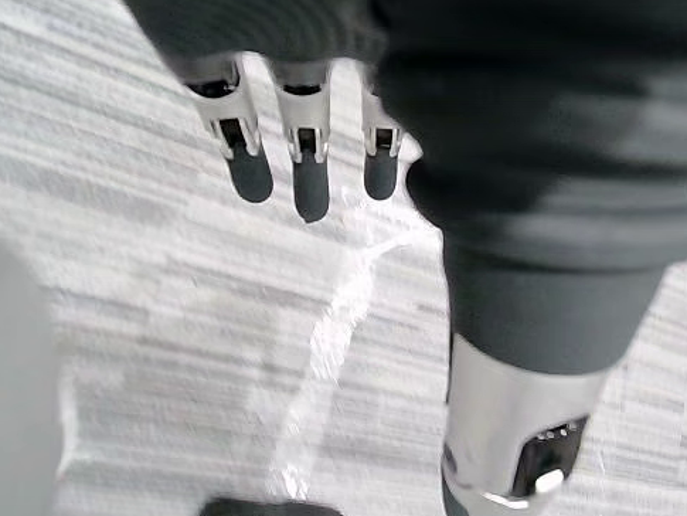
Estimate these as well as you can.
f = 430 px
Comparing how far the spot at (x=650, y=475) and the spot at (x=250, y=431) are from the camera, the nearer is the spot at (x=250, y=431).
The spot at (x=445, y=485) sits 10.4 cm from the camera.
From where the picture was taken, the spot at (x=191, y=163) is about 54.7 cm away.
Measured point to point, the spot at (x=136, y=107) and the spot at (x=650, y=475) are 97.1 cm apart.
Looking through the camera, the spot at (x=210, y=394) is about 51.5 cm away.
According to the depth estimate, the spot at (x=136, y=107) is 53.8 cm from the camera.
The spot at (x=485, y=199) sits 6.0 cm from the camera.
